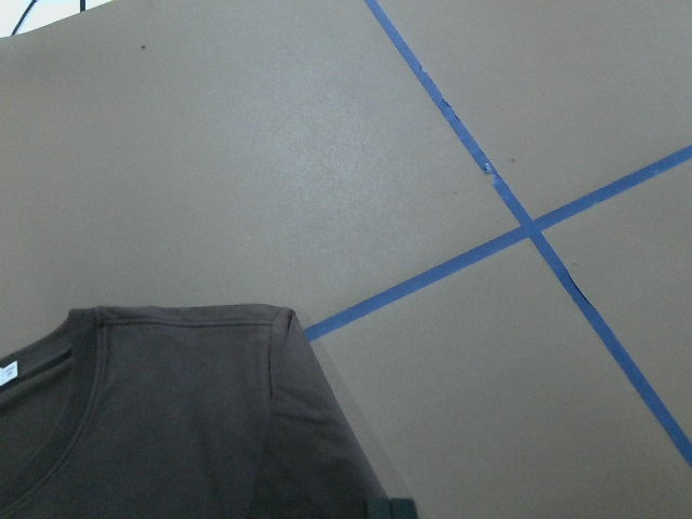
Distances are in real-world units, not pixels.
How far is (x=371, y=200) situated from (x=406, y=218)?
31 mm

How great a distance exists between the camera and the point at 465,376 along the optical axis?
333 millimetres

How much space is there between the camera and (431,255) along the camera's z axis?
370mm

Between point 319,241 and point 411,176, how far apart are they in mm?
91

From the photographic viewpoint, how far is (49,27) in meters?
0.491

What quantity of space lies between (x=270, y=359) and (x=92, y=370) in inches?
4.96

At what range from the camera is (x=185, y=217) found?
0.395m

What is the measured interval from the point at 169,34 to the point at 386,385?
38.6cm

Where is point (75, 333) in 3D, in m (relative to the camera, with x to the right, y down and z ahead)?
(-0.197, 0.055, 0.361)

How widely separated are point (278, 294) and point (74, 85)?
0.288 metres

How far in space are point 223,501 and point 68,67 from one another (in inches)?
16.12

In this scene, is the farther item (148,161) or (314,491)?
(148,161)

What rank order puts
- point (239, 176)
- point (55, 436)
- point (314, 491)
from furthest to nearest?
point (239, 176) → point (55, 436) → point (314, 491)

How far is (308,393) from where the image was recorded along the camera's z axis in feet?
1.096

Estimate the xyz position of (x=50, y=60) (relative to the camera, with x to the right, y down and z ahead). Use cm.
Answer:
(-28.2, -18.8, 47.3)

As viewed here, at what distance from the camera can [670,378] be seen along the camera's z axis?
1.067ft

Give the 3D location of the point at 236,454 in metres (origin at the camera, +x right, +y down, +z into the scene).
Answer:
(-0.071, 0.127, 0.321)

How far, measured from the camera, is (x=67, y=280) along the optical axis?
37.9 centimetres

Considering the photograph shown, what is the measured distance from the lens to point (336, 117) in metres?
0.427

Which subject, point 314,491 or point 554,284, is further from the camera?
point 554,284

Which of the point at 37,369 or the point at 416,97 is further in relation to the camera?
the point at 416,97

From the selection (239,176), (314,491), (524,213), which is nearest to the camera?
(314,491)

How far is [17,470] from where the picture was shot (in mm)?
323
